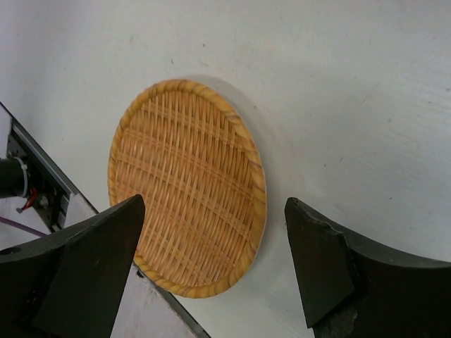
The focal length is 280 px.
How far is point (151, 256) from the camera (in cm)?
25.5
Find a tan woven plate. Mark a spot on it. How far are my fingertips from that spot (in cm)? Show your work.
Where the fingertips would meet: at (214, 204), depth ≈ 14.9 cm
Tan woven plate: at (184, 153), depth ≈ 22.9 cm
Ahead = object depth - fingertip depth = 22.9 - 14.9 = 8.0 cm
Right of the fingertips ≈ -2.8 cm
Down from the fingertips ≈ -3.3 cm
Distance = √(ahead² + right² + down²) = √(8.0² + (-2.8)² + (-3.3)²) = 9.1 cm
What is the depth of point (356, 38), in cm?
15.6
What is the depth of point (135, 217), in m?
0.136
